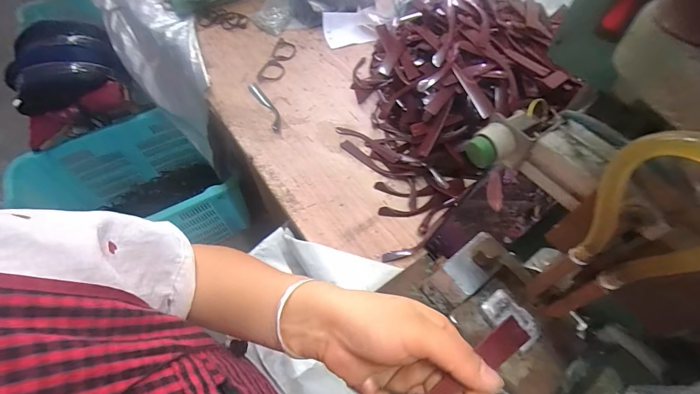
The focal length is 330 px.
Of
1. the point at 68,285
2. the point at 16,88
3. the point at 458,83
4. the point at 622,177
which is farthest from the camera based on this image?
the point at 16,88

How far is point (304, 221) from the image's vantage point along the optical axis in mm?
508

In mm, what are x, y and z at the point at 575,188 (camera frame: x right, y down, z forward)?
(123, -4, 181)

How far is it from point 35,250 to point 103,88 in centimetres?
119.7

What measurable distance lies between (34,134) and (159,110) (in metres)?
0.353

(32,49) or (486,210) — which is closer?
(486,210)

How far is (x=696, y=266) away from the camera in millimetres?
129

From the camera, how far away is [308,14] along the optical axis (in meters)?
0.768

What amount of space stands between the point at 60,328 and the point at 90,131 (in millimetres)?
1296

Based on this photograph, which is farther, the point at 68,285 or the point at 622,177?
the point at 68,285

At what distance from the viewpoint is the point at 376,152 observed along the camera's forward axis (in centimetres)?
57.9

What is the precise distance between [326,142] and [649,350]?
19.61 inches

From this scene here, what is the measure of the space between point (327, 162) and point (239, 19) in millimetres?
482

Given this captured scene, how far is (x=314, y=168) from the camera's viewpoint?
56.6 centimetres

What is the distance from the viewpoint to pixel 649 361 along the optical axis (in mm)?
326

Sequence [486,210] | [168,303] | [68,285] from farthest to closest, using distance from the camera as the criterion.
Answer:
[486,210] > [168,303] > [68,285]

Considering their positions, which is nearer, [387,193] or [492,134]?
[492,134]

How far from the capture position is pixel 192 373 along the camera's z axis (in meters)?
0.251

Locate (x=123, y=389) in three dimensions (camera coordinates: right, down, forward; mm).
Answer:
(-139, 118, 204)

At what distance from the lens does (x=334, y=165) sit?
570 millimetres

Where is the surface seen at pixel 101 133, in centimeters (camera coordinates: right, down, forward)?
(-91.4, -23.5, 122.5)

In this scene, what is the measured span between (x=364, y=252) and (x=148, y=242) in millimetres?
280

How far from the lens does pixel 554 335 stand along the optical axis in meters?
0.252
